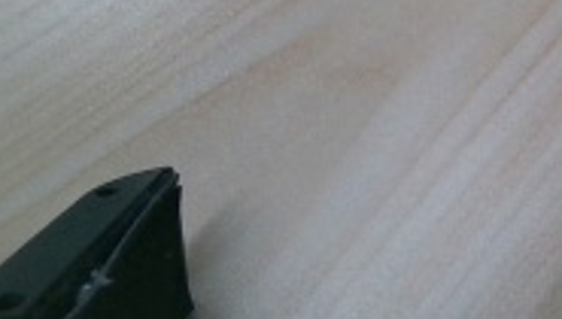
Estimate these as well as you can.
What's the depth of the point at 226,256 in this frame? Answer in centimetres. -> About 11.8 cm
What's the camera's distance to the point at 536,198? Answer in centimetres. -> About 11.4 cm
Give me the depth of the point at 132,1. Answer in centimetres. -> About 14.6 cm
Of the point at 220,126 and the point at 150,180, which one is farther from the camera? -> The point at 220,126
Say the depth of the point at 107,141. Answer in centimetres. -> About 13.1 cm
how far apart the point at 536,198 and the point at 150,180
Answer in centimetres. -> About 6.8 cm
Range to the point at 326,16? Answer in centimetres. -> About 13.8 cm
